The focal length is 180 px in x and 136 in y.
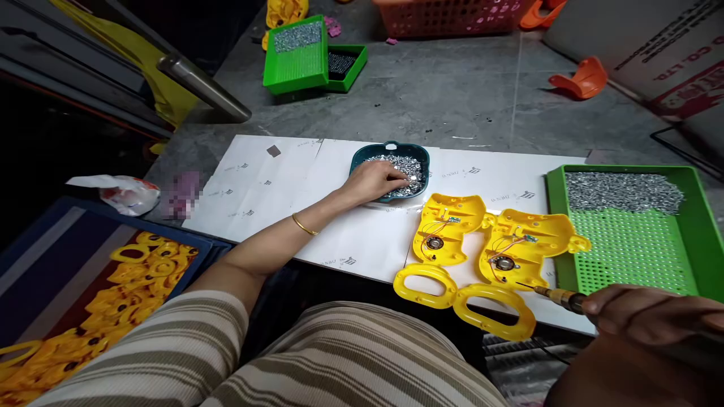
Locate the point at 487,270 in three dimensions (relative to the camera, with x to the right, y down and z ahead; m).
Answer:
(0.172, 0.126, 0.260)

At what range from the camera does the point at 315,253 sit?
34.1 cm

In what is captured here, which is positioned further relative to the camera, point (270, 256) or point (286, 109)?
point (286, 109)

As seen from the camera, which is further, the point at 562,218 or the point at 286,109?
the point at 286,109

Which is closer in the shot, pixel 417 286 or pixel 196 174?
pixel 417 286

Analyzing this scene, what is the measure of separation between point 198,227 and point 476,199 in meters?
0.56

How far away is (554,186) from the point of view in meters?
0.28

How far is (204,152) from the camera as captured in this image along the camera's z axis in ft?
1.56

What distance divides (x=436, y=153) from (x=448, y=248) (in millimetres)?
230

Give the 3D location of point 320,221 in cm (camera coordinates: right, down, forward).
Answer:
(-6.6, 3.3, 26.0)

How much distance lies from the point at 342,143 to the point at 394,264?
34.0 cm

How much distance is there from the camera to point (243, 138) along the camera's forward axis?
1.517 ft

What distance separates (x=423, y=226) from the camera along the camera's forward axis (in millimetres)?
282

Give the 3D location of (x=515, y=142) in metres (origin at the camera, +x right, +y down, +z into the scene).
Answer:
(0.267, -0.145, 0.328)

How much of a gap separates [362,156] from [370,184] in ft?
0.36

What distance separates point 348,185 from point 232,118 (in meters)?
0.46

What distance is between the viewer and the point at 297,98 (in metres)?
0.47

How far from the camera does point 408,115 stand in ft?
1.27

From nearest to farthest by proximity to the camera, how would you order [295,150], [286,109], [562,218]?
[562,218], [295,150], [286,109]

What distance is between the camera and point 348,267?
12.57 inches

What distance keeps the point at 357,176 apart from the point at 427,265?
0.679ft

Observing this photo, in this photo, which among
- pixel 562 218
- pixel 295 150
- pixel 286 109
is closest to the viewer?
pixel 562 218

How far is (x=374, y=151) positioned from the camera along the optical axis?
0.35 metres
